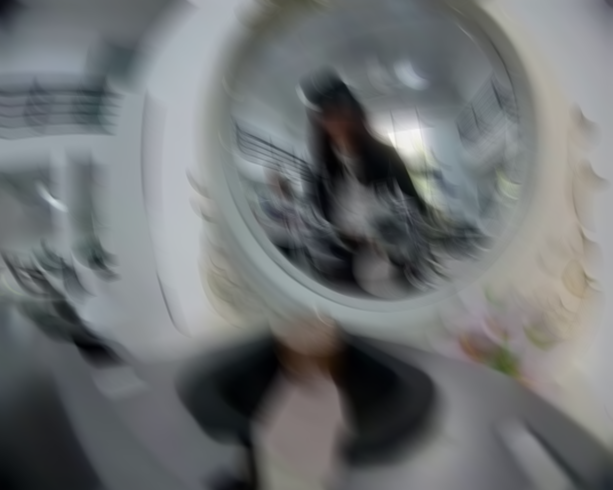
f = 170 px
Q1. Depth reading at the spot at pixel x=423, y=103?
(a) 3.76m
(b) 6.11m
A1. a

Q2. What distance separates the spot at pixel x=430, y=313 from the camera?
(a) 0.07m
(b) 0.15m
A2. b

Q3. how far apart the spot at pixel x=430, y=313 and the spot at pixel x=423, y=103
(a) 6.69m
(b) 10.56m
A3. a

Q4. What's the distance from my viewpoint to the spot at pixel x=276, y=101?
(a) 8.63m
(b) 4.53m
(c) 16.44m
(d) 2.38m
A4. b

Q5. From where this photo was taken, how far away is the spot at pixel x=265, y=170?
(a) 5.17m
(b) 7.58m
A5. a

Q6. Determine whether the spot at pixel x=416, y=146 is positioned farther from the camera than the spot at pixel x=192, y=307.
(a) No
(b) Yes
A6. b

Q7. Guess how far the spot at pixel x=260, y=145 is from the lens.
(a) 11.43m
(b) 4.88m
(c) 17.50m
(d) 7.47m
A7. b

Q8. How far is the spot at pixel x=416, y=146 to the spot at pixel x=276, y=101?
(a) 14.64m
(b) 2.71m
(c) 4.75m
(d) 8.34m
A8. c

